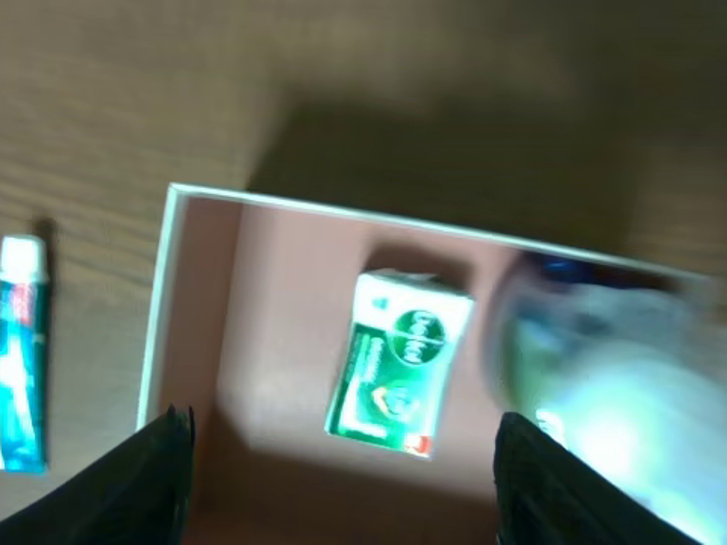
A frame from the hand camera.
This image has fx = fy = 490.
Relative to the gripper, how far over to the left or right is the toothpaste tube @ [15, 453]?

Probably 19.4 cm left.

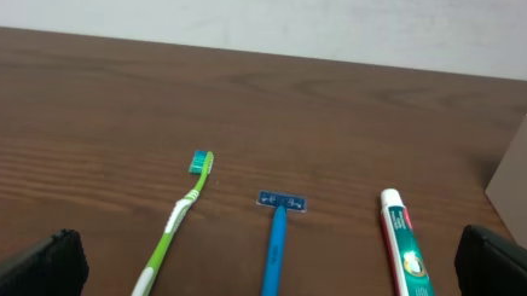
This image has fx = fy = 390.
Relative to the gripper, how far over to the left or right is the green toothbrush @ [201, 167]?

Probably 5.6 cm left.

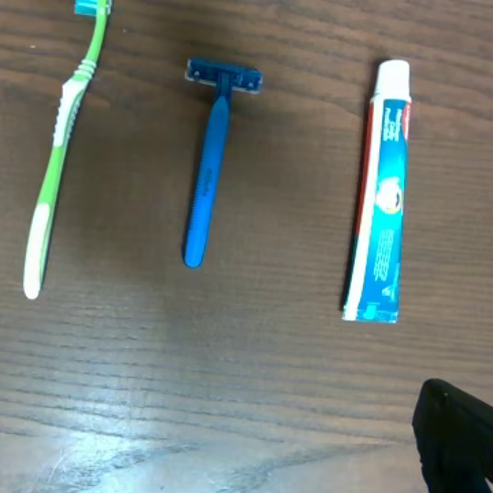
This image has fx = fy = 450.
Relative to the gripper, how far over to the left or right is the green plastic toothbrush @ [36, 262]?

Probably 8.1 cm left.

